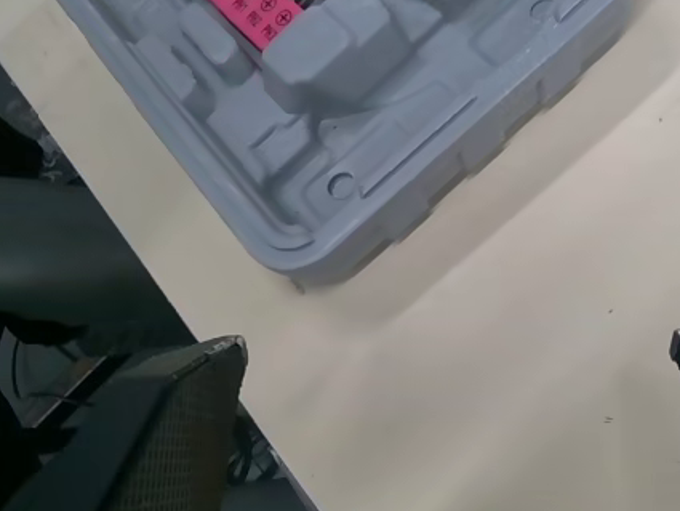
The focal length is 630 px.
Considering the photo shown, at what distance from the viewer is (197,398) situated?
0.082 metres

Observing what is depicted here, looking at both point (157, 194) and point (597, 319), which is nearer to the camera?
point (597, 319)

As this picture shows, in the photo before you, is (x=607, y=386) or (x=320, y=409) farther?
(x=320, y=409)

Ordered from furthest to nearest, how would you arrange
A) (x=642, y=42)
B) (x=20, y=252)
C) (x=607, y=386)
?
1. (x=20, y=252)
2. (x=642, y=42)
3. (x=607, y=386)

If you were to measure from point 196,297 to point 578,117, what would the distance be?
11.0cm

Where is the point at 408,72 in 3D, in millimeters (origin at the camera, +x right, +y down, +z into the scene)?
(18, -48, 167)

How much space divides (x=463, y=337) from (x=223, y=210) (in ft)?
0.212

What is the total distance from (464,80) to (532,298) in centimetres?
5.9

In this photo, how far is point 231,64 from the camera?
18.7 cm

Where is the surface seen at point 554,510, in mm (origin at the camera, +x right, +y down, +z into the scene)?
(44, 52, 121)

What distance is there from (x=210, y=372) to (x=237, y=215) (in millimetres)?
72

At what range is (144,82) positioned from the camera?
18.3 cm

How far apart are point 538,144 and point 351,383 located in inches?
2.88

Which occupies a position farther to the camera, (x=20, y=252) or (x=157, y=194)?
(x=20, y=252)

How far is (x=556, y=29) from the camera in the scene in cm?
13.9

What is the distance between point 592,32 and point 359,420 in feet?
0.339

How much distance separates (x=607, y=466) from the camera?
0.120m

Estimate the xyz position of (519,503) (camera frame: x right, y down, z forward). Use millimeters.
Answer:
(37, 52, 124)

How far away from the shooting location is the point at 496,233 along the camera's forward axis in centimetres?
14.7

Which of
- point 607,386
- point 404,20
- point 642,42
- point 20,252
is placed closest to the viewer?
point 607,386

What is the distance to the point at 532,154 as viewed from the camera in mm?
150

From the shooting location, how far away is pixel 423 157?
0.463 feet

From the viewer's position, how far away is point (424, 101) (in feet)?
0.532
